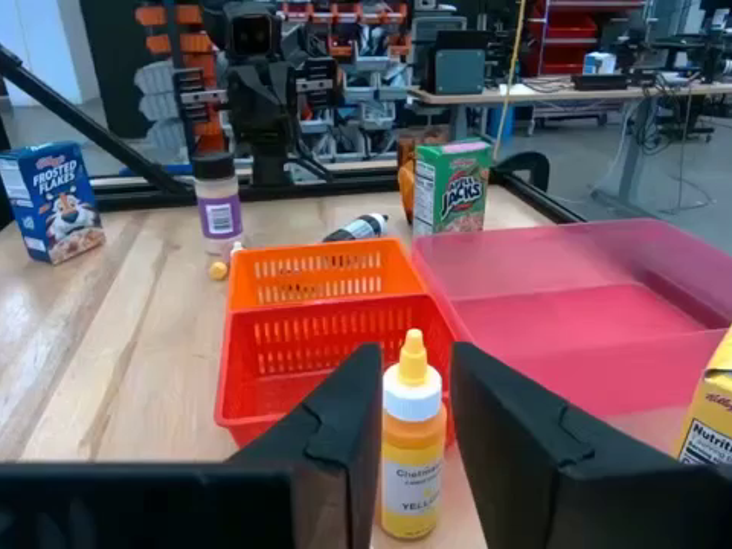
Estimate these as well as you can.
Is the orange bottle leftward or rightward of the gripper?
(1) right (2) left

1

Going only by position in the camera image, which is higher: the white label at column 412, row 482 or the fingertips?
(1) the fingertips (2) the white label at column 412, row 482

1

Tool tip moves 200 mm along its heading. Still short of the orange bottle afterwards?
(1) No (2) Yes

1

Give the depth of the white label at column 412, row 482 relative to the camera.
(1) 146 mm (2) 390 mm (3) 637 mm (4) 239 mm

4

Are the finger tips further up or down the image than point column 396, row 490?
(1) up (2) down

1

